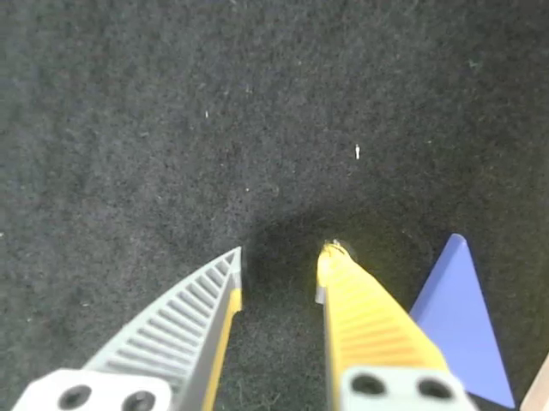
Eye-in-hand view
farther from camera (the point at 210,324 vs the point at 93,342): point at 93,342
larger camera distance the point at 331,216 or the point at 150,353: point at 331,216
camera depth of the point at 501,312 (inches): 5.2
